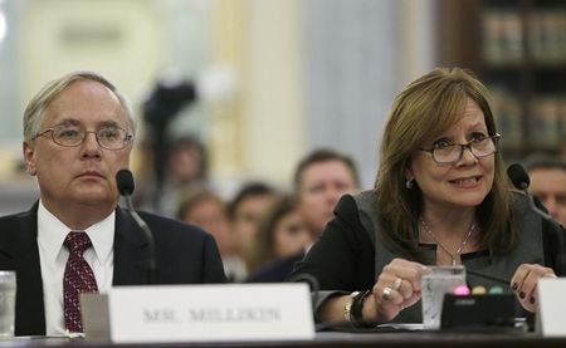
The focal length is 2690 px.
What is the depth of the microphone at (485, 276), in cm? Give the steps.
Edge pixels: (466, 270), (510, 283)
True size across the view ~ 11.1 cm
Apparent size = sqrt((510 - 466)**2 + (283 - 270)**2) = 46 px
Depth = focal length * true size / apparent size = 2690 * 11.1 / 46 = 649.1 cm
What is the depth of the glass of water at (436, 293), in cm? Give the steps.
Edge pixels: (437, 266), (437, 329)
True size across the view ~ 13.1 cm
Apparent size = 329 - 266 = 63 px
Depth = focal length * true size / apparent size = 2690 * 13.1 / 63 = 559.3 cm
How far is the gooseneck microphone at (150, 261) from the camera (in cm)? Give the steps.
Edge pixels: (122, 168), (156, 280)
True size across the view ~ 26.0 cm
Apparent size = sqrt((156 - 122)**2 + (280 - 168)**2) = 117 px
Depth = focal length * true size / apparent size = 2690 * 26.0 / 117 = 597.8 cm
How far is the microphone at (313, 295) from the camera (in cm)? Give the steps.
Edge pixels: (289, 277), (317, 309)
True size across the view ~ 9.9 cm
Apparent size = sqrt((317 - 289)**2 + (309 - 277)**2) = 43 px
Depth = focal length * true size / apparent size = 2690 * 9.9 / 43 = 619.3 cm
